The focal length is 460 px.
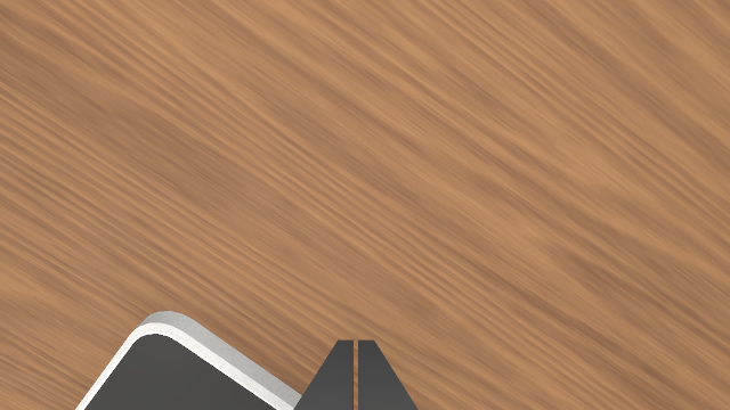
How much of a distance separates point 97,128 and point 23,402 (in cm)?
9.1

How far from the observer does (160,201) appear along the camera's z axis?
0.106 meters

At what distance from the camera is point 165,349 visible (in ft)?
0.362

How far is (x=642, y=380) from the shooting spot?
0.108 metres

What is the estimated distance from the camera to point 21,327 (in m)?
0.124

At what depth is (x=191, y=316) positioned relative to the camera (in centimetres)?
11.6

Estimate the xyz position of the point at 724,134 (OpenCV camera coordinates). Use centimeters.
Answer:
(6.8, -1.3, 8.7)

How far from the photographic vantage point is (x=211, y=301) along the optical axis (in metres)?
0.114

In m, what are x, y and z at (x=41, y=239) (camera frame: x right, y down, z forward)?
(-0.079, 0.009, 0.113)

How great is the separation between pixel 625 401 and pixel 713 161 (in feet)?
0.197

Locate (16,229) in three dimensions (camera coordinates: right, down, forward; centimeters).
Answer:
(-8.5, 0.6, 11.3)

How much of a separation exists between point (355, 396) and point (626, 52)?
9.9 centimetres

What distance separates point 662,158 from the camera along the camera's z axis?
90 millimetres

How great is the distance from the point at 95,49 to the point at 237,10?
32 mm

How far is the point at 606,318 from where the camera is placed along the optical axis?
10.4 cm

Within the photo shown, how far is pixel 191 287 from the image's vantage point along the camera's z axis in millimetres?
113

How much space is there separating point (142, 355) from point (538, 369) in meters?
0.096
